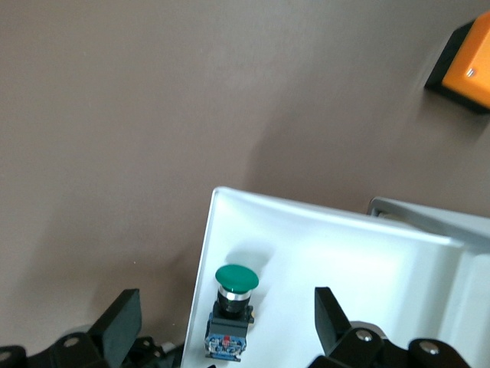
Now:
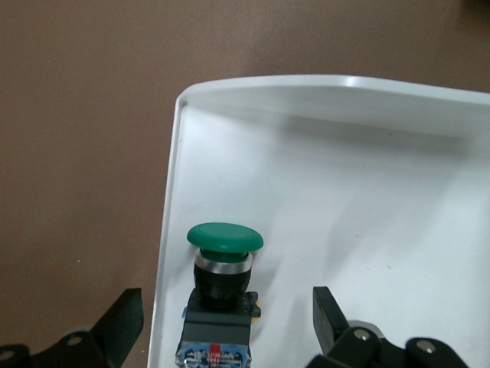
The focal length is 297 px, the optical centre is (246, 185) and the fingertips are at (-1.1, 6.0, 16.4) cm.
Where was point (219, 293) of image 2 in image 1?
[231, 309]
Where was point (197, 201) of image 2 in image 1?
[220, 247]
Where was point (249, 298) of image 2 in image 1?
[247, 310]
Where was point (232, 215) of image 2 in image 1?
[242, 260]
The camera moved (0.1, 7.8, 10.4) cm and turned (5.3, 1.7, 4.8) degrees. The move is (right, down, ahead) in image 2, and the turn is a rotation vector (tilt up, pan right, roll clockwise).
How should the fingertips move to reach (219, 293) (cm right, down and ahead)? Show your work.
In image 1: (231, 309)
Lens distortion: small
Without the rotation = (231, 309) rotated by (-5.3, -1.7, -4.8) degrees = (233, 344)
Disparity in y = 344 − 293 = 51 px
Pixels from centre = 344 − 185 = 159 px
Depth = (focal length × move down − pixels from centre × move ahead) ÷ disparity = (297 × 7.8 − 159 × 10.4) ÷ 51 = (2316.6 − 1653.6) ÷ 51 = 663 ÷ 51 = 13.0 cm
Right of the camera = (x − centre x) × depth ÷ focal length = (219 − 246) × 13.0 ÷ 297 = -1.2 cm
Down from the camera = (y − centre y) × depth ÷ focal length = (293 − 185) × 13.0 ÷ 297 = 4.7 cm
Offset = (right, down, depth) − fingertips = (-1.2, 4.7, 13.0) − (-1.1, 6.0, 16.4) = (-0.1, -1.3, -3.4) cm
Between the fingers? maybe
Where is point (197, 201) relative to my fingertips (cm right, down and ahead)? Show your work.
In image 1: (220, 247)
Lens distortion: small
Without the rotation = (220, 247) rotated by (-5.3, -1.7, -4.8) degrees = (217, 279)
Disparity in y = 279 − 201 = 78 px
Pixels from centre = 279 − 185 = 94 px
Depth = (focal length × move down − pixels from centre × move ahead) ÷ disparity = (297 × 7.8 − 94 × 10.4) ÷ 78 = (2316.6 − 977.6) ÷ 78 = 1339 ÷ 78 = 17.2 cm
Right of the camera = (x − centre x) × depth ÷ focal length = (197 − 246) × 17.2 ÷ 297 = -2.8 cm
Down from the camera = (y − centre y) × depth ÷ focal length = (201 − 185) × 17.2 ÷ 297 = 0.9 cm
Offset = (right, down, depth) − fingertips = (-2.8, 0.9, 17.2) − (-1.1, 6.0, 16.4) = (-1.7, -5.1, 0.8) cm
Between the fingers? no
